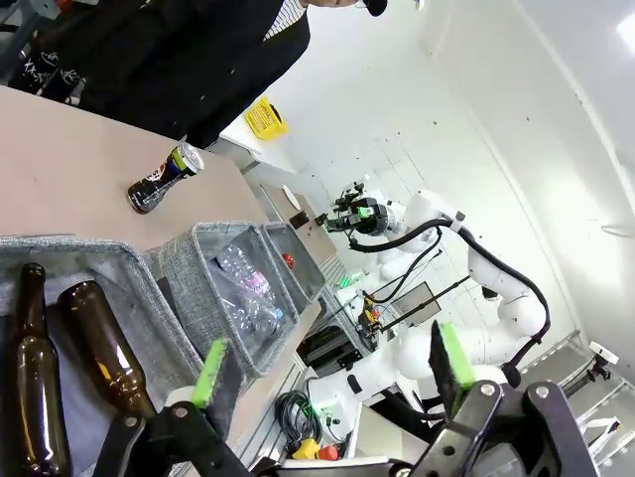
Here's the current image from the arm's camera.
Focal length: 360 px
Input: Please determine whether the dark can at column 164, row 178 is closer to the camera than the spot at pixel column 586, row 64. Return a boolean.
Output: true
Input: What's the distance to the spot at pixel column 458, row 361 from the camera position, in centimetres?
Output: roughly 11.0 centimetres
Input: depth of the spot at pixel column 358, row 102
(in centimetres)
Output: roughly 352.8 centimetres
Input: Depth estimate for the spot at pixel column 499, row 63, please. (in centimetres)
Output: roughly 223.0 centimetres
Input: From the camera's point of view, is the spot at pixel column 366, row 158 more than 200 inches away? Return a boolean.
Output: false
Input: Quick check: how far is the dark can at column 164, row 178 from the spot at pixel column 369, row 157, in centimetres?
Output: roughly 324.1 centimetres
